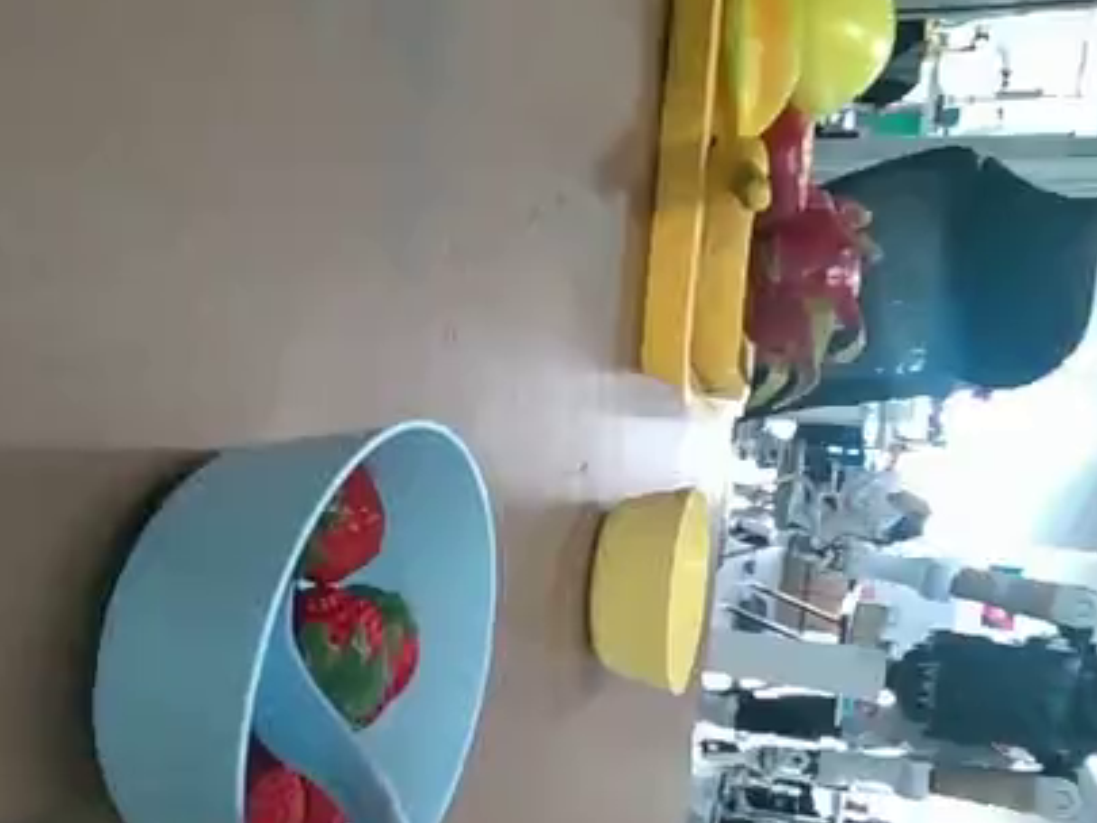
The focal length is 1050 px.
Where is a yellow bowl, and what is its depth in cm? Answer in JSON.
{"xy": [651, 550], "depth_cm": 54.5}
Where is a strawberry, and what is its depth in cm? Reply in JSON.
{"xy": [345, 542], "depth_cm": 24.2}
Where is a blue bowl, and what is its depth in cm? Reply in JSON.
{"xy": [193, 659], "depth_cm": 18.9}
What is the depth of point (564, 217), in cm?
46.0
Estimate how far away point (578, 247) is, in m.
0.48
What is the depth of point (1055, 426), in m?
6.16
